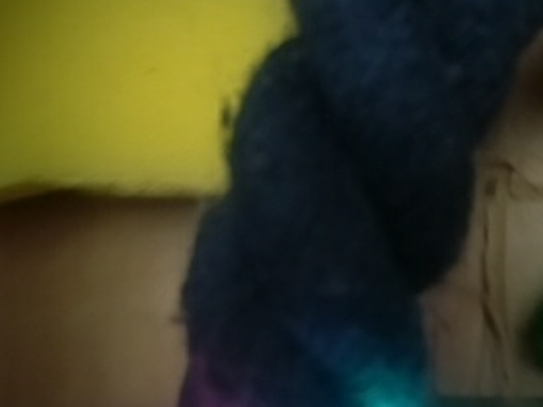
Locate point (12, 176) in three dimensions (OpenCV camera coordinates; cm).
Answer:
(-3.5, -0.4, 8.5)

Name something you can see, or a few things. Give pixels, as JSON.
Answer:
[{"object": "blue rope", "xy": [390, 90]}]

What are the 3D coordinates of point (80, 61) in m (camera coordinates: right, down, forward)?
(-0.024, -0.018, 0.082)

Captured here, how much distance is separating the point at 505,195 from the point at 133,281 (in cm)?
6.1

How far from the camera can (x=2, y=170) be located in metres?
0.09

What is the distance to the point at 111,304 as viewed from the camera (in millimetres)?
109

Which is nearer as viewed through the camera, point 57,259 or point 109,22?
point 109,22

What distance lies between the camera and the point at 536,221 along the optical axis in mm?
90

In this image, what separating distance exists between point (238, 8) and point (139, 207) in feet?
0.14

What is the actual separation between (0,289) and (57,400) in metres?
0.02

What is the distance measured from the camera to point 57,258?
4.41 inches

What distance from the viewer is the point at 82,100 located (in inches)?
3.21

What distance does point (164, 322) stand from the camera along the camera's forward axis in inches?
4.17

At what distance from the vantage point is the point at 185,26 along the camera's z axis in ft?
0.26

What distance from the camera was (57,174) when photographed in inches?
3.27
